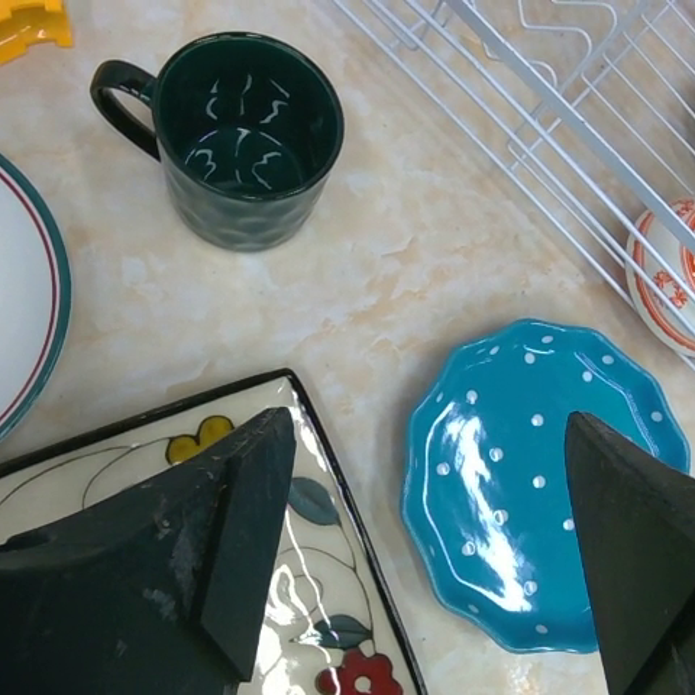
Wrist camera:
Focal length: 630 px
Tapping the teal mug on its left edge sends it which way, toward the centre or away from the centre of the image?
[A] toward the centre [B] away from the centre
Answer: A
Which way should the teal mug be pushed to move it toward the middle of the photo, right or left?
[A] left [B] right
Answer: B
